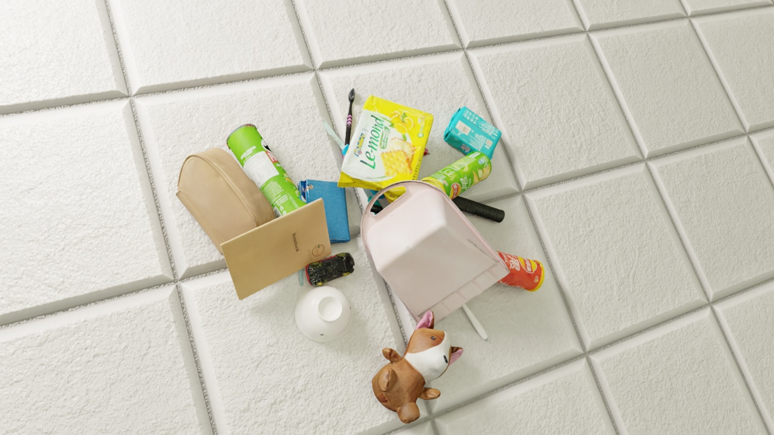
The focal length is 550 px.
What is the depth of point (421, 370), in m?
1.018
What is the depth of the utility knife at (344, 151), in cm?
122.2
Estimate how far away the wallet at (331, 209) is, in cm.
116.1
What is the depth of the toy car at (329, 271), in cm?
113.0
